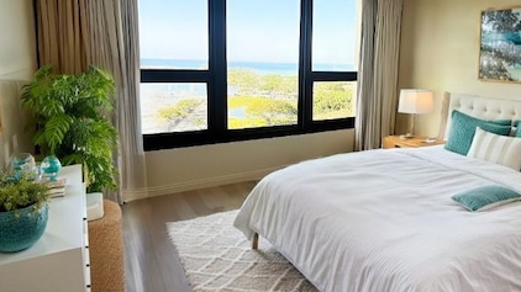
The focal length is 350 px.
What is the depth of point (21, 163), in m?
1.762
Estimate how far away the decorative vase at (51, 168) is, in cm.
190.6
